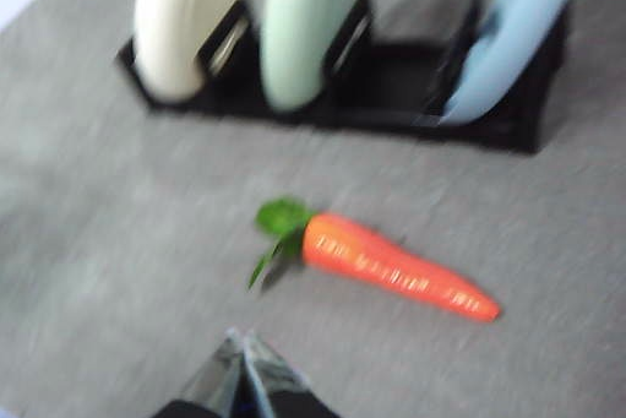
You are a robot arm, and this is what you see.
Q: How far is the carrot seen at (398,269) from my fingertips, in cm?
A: roughly 27.0 cm
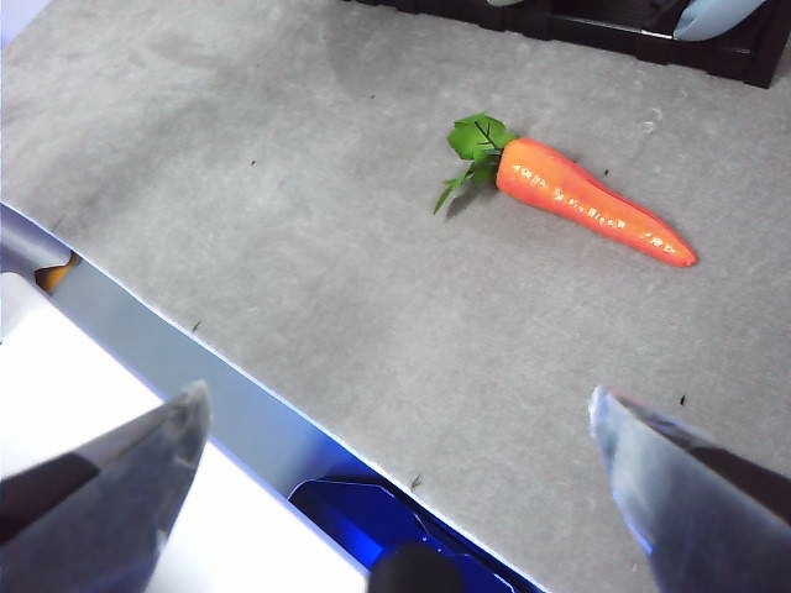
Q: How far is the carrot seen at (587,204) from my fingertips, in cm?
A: roughly 27.1 cm
